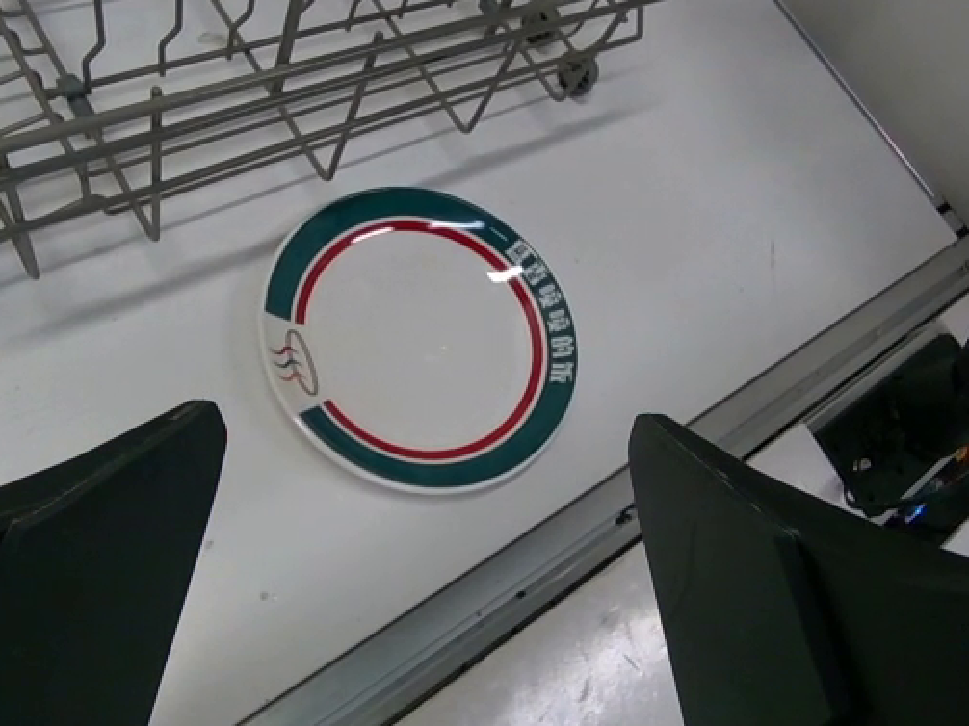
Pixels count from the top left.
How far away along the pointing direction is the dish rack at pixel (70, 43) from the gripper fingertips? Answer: 13.8in
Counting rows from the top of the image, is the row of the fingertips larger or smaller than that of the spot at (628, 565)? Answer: smaller
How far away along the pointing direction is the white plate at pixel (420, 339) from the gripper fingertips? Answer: 8.4in
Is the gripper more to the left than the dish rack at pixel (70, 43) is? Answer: no
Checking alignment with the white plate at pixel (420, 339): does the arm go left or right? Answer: left
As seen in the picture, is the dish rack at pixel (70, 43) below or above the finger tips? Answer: above
